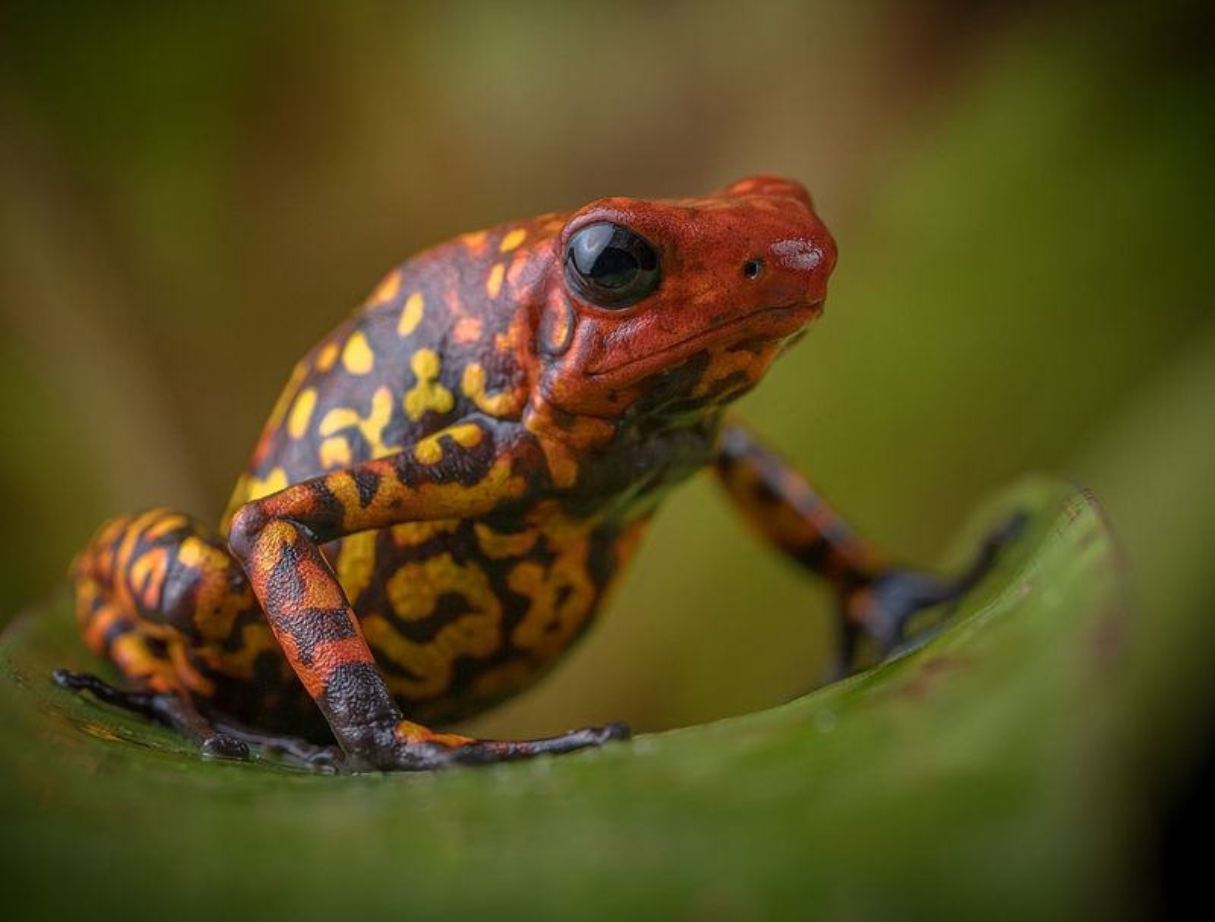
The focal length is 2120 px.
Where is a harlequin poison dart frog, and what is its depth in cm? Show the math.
Location: (480, 488)
Endpoints: (108, 700), (829, 268)
Size in the image = sqrt((829 - 108)^2 + (700 - 268)^2) = 841 px
Real size: about 3.3 cm
Depth = focal length * real size / size in the image = 2120 * 3.3 / 841 = 8.3 cm
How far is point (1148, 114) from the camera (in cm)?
9.8
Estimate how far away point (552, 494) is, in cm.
8.2
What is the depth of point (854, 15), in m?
0.109
